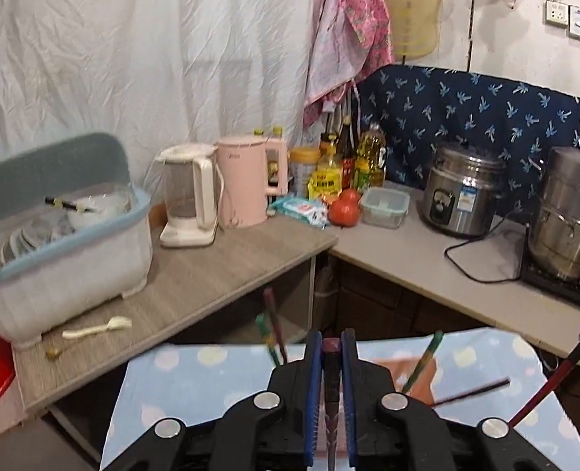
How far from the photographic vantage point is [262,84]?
99.9cm

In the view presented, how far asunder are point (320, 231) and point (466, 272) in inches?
15.94

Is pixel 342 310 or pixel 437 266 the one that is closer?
pixel 437 266

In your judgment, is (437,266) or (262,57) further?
(262,57)

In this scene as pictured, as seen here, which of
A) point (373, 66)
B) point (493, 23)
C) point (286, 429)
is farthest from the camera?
point (373, 66)

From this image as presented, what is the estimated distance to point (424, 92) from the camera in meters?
1.092

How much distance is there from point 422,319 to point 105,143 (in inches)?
35.24

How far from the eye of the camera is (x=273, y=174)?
0.890 meters

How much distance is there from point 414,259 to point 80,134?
830mm

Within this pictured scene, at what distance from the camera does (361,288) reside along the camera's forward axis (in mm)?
988

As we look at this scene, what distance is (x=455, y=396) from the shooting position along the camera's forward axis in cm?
43.5

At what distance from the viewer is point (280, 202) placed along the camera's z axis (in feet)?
3.321

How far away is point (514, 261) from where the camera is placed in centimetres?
79.2

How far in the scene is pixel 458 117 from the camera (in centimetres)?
102.9

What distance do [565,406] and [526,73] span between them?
1.147 meters

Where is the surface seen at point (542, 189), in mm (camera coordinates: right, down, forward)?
(655, -135, 657)

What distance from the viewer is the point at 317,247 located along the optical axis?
2.624ft

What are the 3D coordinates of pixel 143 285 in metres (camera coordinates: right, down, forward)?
(-0.310, 0.099, 0.629)

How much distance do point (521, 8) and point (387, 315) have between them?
1260 mm

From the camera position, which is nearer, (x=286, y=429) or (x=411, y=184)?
(x=286, y=429)

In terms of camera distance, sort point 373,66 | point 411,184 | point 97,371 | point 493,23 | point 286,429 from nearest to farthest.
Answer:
point 286,429, point 97,371, point 493,23, point 373,66, point 411,184

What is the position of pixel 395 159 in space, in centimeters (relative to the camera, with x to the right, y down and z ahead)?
(44.9, -33.8, 133.3)

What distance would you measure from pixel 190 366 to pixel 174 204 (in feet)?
1.502
